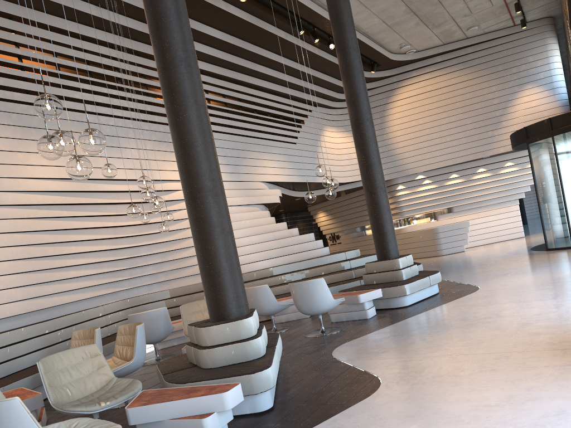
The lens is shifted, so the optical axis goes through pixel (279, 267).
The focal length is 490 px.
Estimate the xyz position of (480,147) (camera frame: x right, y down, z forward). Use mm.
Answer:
(6033, -3577, 14745)

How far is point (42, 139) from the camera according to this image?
3241 mm

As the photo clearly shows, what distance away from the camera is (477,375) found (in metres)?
3.71

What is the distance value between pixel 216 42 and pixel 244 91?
1.80 m

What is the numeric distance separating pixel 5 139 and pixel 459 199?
13652 mm

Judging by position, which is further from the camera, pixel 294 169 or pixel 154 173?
pixel 294 169

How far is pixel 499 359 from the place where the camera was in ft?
13.0

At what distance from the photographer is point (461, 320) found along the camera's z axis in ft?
18.7

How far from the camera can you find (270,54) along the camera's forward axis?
37.2 ft

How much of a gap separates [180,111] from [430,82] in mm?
12737

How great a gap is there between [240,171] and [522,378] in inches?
331

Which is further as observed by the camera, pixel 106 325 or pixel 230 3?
pixel 230 3

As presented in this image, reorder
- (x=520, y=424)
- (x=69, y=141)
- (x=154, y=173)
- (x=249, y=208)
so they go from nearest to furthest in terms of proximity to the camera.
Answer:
1. (x=520, y=424)
2. (x=69, y=141)
3. (x=154, y=173)
4. (x=249, y=208)

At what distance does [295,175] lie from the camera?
13004 millimetres

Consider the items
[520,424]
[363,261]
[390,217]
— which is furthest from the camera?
[363,261]

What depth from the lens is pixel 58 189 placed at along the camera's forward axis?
711 cm

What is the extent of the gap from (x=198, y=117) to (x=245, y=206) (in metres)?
6.50

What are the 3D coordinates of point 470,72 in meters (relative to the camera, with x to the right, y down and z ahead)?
(5.68, -5.80, 14.62)

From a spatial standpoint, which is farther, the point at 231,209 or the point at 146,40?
the point at 231,209

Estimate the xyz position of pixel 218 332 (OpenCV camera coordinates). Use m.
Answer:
(-0.52, 0.56, 4.20)

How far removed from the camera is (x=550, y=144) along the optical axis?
1031 cm

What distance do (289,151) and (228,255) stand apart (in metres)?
9.03

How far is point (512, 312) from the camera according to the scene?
5573 mm
